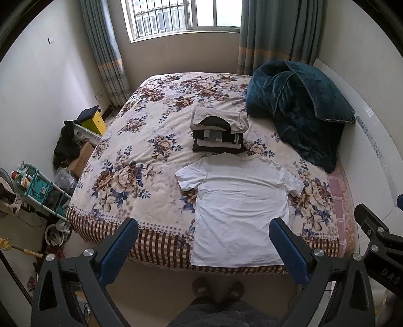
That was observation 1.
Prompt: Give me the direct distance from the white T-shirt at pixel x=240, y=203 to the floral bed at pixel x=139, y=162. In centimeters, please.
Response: 58.7 cm

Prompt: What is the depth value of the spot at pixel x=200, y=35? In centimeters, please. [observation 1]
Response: 139.0 cm

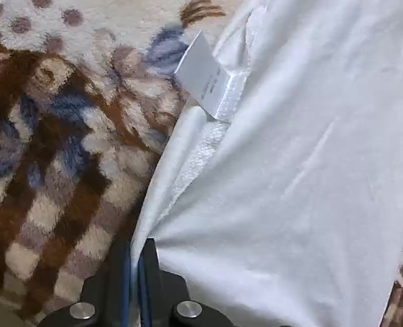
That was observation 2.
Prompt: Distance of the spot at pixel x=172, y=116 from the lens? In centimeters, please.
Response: 17.6 cm

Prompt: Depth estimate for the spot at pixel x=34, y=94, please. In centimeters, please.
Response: 14.1 cm

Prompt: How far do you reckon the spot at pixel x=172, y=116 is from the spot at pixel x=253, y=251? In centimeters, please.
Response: 9.1 cm

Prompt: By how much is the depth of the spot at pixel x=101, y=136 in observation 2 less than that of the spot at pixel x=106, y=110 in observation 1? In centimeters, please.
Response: 178.1 cm

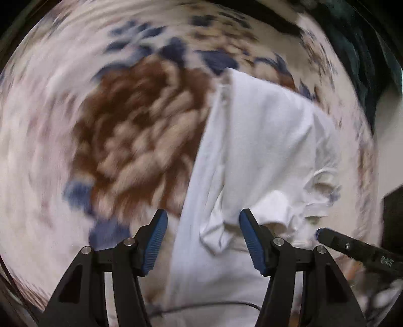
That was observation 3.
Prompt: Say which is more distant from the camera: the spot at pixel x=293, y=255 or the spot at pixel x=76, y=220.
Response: The spot at pixel x=76, y=220

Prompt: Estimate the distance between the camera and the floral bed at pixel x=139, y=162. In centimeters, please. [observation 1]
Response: 86.1 cm

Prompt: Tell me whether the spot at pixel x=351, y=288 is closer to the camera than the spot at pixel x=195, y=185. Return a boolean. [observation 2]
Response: False

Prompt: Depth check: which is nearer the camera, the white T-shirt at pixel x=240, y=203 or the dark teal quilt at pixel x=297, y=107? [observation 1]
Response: The white T-shirt

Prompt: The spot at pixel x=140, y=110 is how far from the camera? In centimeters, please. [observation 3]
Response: 12.3 cm

